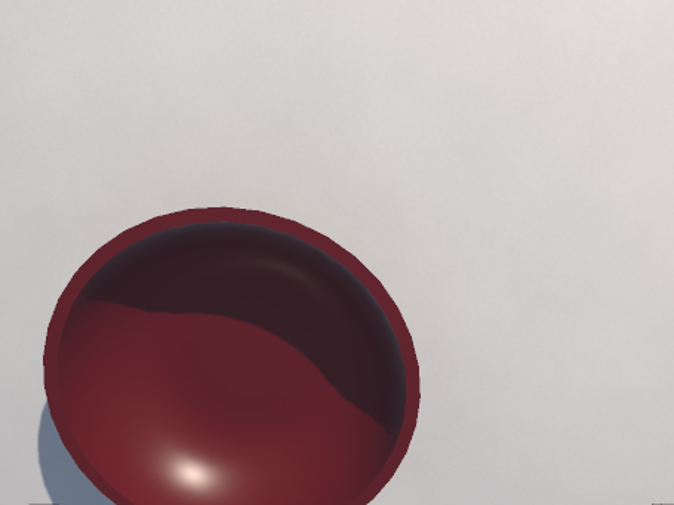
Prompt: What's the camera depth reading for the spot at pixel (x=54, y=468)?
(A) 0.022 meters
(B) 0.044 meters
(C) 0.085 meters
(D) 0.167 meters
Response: D

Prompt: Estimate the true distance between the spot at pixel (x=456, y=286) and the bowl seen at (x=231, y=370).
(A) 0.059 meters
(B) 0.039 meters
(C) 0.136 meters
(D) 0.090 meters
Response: A

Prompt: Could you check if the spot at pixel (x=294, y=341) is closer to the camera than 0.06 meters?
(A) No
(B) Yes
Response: A

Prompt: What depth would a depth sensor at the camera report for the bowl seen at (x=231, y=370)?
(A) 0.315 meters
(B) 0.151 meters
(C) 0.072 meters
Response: B

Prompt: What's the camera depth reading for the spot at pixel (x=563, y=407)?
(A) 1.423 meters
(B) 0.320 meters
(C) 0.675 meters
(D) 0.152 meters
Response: D

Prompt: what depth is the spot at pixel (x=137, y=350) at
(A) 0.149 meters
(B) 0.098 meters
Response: A

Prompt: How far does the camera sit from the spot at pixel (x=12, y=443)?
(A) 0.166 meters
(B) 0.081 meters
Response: A

